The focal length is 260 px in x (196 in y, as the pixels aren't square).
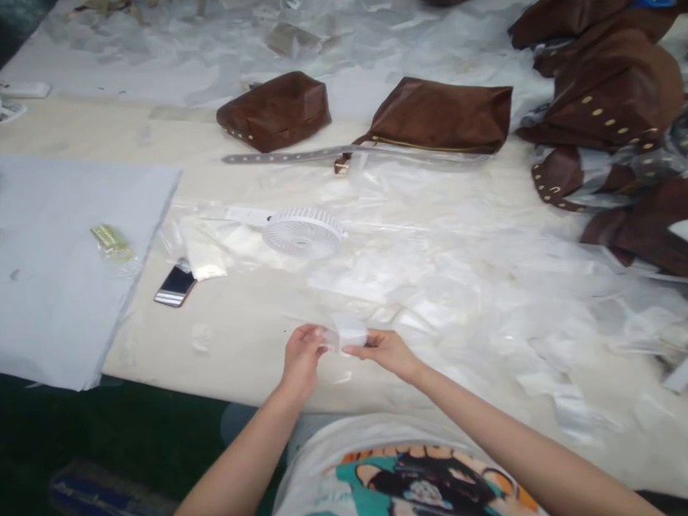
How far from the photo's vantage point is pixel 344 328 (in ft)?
1.435

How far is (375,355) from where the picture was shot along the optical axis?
1.350 feet

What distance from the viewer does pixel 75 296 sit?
1.853ft

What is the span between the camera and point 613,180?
0.687 m

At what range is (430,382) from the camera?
0.370 meters

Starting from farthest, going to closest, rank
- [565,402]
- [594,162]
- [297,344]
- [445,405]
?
[594,162]
[565,402]
[297,344]
[445,405]

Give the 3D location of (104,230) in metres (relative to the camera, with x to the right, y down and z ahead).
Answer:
(-0.603, -0.094, 0.587)

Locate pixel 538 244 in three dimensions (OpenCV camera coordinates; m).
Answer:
(0.446, -0.040, 0.660)

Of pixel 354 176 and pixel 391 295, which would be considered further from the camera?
pixel 354 176

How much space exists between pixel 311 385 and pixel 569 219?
78.4cm

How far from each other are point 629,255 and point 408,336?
499mm

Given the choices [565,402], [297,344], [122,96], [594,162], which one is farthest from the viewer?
[122,96]

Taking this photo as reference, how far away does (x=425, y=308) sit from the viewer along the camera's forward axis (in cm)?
59.0

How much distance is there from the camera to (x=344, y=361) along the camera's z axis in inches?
22.81

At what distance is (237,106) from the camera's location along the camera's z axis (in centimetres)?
68.7

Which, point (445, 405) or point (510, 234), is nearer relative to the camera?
point (445, 405)

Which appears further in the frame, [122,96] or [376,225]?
[122,96]

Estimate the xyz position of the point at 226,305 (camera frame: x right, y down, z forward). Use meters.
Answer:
(-0.285, 0.154, 0.590)

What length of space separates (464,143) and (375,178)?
25.0 centimetres

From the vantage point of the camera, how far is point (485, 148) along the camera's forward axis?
71.8 cm

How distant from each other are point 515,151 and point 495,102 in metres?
0.168

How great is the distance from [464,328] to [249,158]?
2.644 feet

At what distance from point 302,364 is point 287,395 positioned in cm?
5.8
